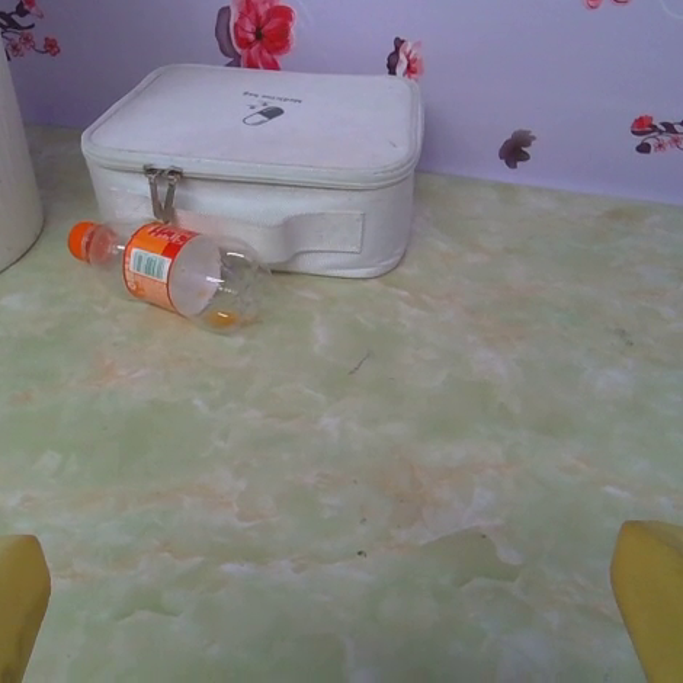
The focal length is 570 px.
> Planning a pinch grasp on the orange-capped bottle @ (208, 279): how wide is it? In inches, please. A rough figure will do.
2
